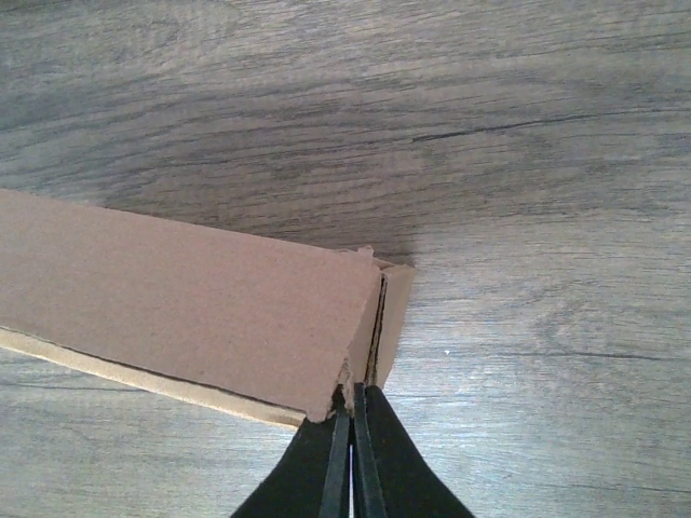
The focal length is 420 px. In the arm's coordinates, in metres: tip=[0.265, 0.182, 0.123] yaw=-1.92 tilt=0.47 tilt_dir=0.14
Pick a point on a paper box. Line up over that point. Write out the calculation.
Paper box: pixel (233, 323)
Where the gripper would land: (403, 323)
Gap right in the image ≈ -0.026 m
Gap up in the image ≈ 0.020 m
Image right, in the arm's axes = (cos(yaw), sin(yaw)) = (cos(-1.92), sin(-1.92)) = (-0.342, -0.940)
Image up, in the arm's axes = (-sin(yaw), cos(yaw)) = (0.940, -0.342)
Move = gap right * image right + gap up * image up = -0.026 * (-0.342, -0.940) + 0.020 * (0.940, -0.342) = (0.028, 0.018) m
Target = tip + move = (0.265, 0.182) + (0.028, 0.018) = (0.293, 0.200) m
Distance to move = sqrt(0.028^2 + 0.018^2) = 0.033 m
Lined up before moving (within 0.02 m)? 0.033 >= 0.02, so no
